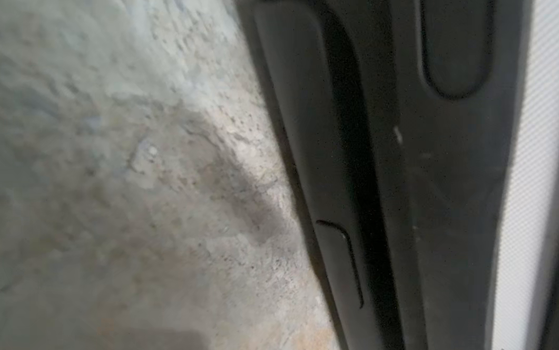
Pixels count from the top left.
camera-nearest of point column 163, row 38 and point column 260, row 217: Point column 163, row 38.
shallower of point column 107, row 88 and point column 245, row 340: Point column 107, row 88.
point column 118, row 242 depth: 3.2 in.
which nearer point column 393, row 196 vs point column 87, row 330: Point column 87, row 330.
